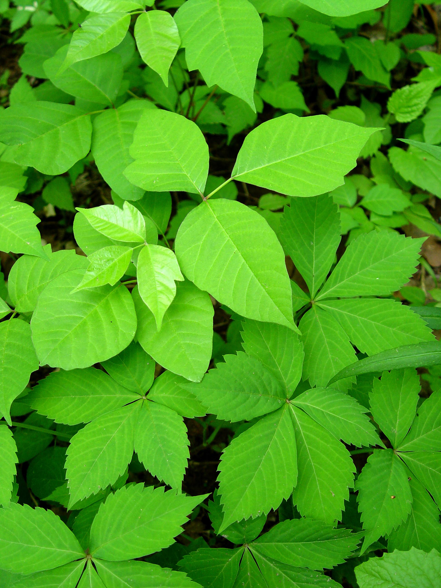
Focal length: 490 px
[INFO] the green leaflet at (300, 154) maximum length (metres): 0.090
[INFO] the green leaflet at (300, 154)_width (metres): 0.051
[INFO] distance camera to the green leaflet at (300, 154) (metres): 0.305
